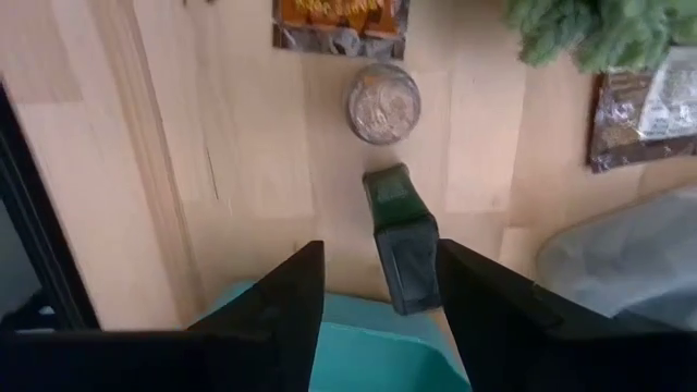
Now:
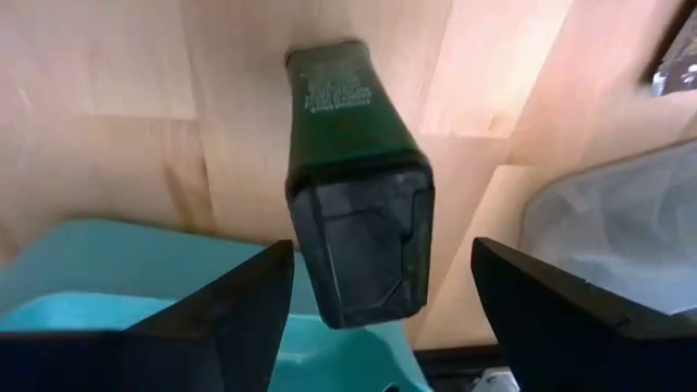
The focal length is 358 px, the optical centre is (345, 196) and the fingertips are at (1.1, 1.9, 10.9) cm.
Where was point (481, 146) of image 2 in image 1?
[489, 217]
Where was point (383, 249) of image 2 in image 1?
[420, 262]
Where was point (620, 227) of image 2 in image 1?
[601, 263]
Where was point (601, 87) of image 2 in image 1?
[561, 171]
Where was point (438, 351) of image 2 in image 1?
out of view
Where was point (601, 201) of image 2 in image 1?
[585, 247]
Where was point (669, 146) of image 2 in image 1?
[632, 202]
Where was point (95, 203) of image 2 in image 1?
[251, 269]
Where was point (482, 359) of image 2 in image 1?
out of view
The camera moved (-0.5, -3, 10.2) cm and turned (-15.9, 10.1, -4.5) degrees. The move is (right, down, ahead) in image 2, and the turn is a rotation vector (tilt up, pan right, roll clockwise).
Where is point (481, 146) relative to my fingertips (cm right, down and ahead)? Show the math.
Match in image 1: (489, 217)
Lens distortion: small
With the camera's turn undone = (489, 217) rotated by (15.9, -10.1, 4.5) degrees = (423, 126)
Shift in x = 423 - 481 = -58 px
Pixels from centre = 423 - 345 = 78 px
Depth = (focal length * move right - pixels from centre * move ahead) / shift = (358 * (-0.5) - 78 * 10.2) / (-58) = (-179 - 795.6) / (-58) = -974.6 / (-58) = 16.8 cm
Right of the camera = (x - centre x) * depth / focal length = (481 - 345) * 16.8 / 358 = 6.4 cm
Down from the camera = (y - centre y) * depth / focal length = (146 - 196) * 16.8 / 358 = -2.3 cm
Offset = (right, down, depth) - fingertips = (6.4, -2.3, 16.8) - (1.1, 1.9, 10.9) = (5.3, -4.2, 5.9) cm
Between the fingers? no
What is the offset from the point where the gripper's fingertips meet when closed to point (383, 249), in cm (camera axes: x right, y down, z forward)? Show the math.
Match in image 1: (420, 262)
Lens distortion: small
With the camera's turn undone = (420, 262) rotated by (15.9, -10.1, 4.5) degrees = (354, 164)
Shift in y = 164 - 249 = -85 px
Pixels from centre = 164 - 196 = -32 px
Depth = (focal length * move down - pixels from centre * move ahead) / shift = (358 * (-3) - (-32) * 10.2) / (-85) = (-1074 - (-326.4)) / (-85) = -747.6 / (-85) = 8.8 cm
Right of the camera = (x - centre x) * depth / focal length = (383 - 345) * 8.8 / 358 = 0.9 cm
Down from the camera = (y - centre y) * depth / focal length = (249 - 196) * 8.8 / 358 = 1.3 cm
Offset = (right, down, depth) - fingertips = (0.9, 1.3, 8.8) - (1.1, 1.9, 10.9) = (-0.2, -0.6, -2.1) cm
Between the fingers? maybe
